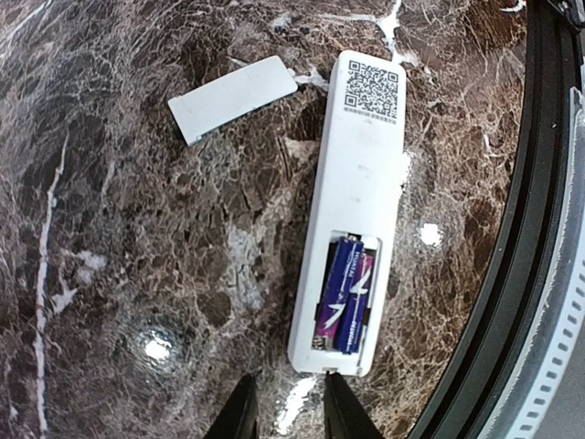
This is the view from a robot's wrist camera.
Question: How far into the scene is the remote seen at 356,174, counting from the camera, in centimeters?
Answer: 12.8cm

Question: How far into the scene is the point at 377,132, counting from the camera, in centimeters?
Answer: 13.0cm

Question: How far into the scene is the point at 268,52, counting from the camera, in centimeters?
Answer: 15.1cm

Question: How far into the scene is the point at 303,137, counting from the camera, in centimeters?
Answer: 14.9cm

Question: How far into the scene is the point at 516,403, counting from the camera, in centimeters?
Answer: 14.6cm

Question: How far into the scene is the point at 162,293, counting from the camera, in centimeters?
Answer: 13.6cm

